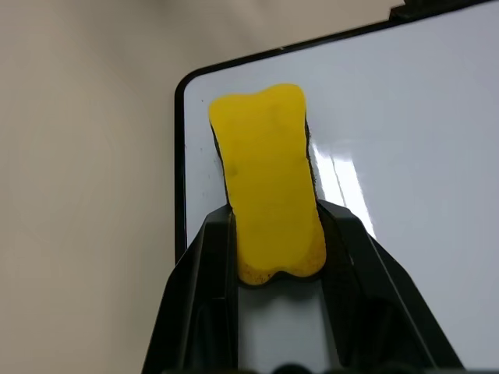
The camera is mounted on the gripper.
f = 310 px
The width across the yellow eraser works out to 1.0 inches.
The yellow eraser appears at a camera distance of 4.0 inches.
